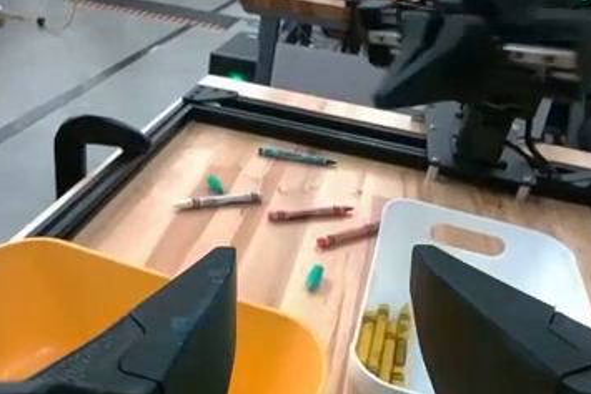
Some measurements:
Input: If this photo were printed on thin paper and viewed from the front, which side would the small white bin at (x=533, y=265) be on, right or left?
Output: right
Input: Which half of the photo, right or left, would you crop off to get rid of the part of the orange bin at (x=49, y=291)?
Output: left
